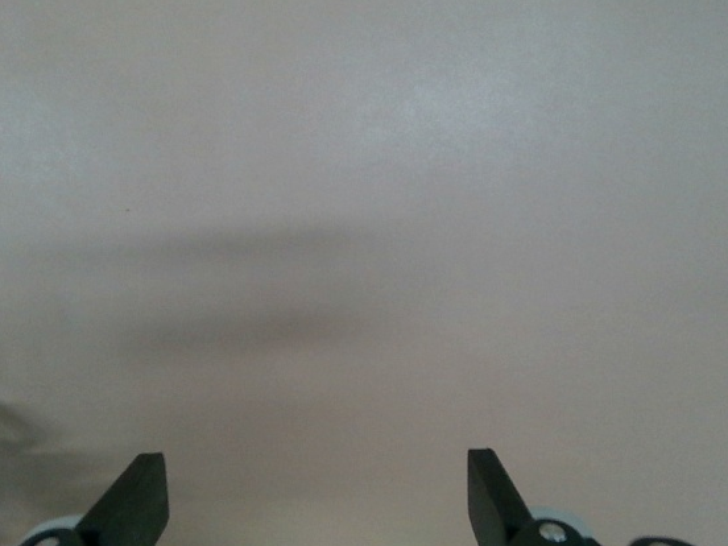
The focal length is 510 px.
From the viewpoint of this photo, the spot at (718,405) is 23.7 inches away.
In this image, the depth of the spot at (606,529) is roughly 25.1 inches.
The camera is separated from the spot at (673,418) by 23.8 inches.
As for the spot at (267,40) and the spot at (98,371), the farther away is the spot at (98,371).
